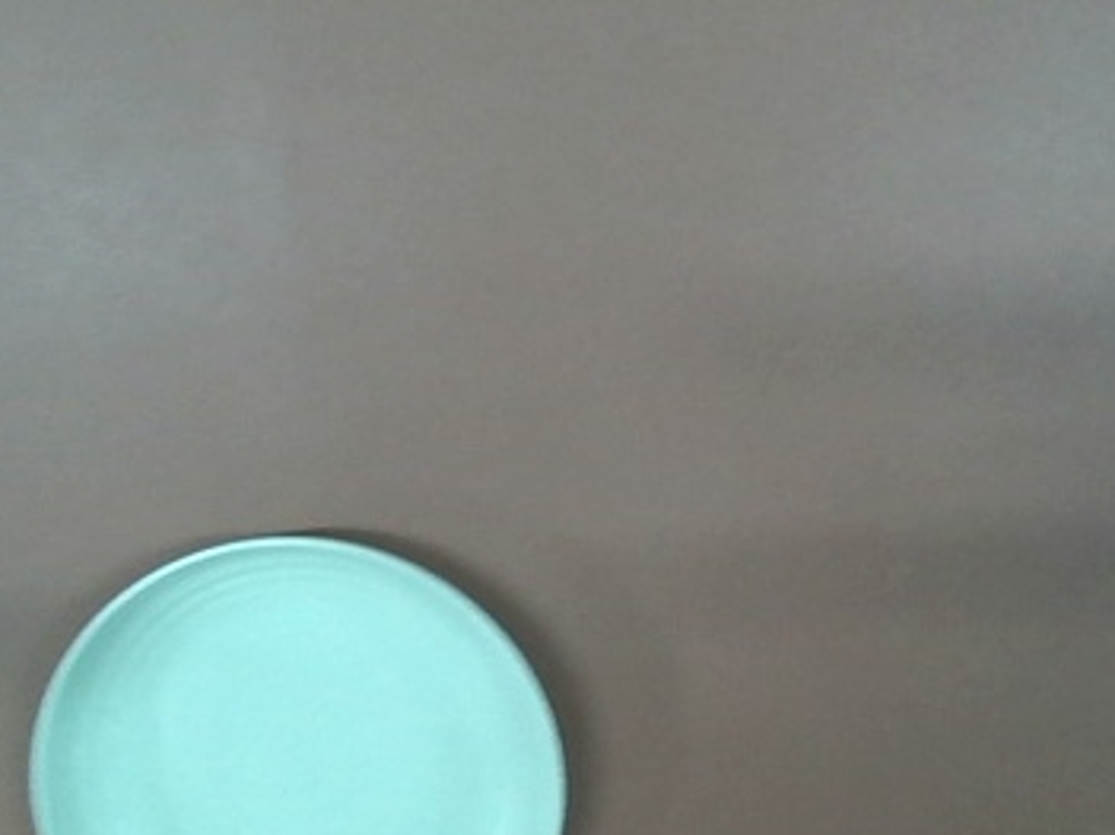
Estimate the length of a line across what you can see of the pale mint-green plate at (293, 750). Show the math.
True span ≈ 20.0 cm
Edge pixels: (33, 782), (563, 782)
Span in the image = 563 − 33 = 530 px
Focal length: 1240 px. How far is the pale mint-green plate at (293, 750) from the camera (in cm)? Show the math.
Distance from the camera = focal length × true span ÷ span in the image = 1240 × 20.0 ÷ 530 = 46.8 cm
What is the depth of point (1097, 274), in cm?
46.4
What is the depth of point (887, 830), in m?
0.505
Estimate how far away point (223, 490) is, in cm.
46.6
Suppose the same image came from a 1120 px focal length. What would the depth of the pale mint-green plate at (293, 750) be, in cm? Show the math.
Distance from the camera = focal length × true span ÷ span in the image = 1120 × 20.0 ÷ 530 = 42.3 cm
